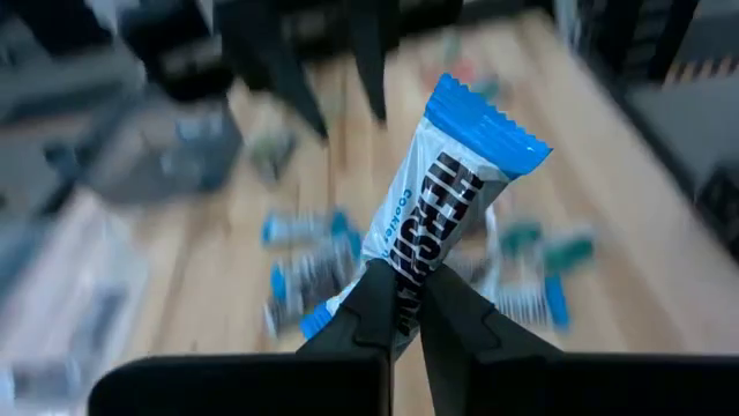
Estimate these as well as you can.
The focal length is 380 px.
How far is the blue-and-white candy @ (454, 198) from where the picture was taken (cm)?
8.6 centimetres.
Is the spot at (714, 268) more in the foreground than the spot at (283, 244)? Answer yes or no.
Yes.
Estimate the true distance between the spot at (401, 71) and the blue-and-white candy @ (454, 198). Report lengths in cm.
50.6 centimetres.
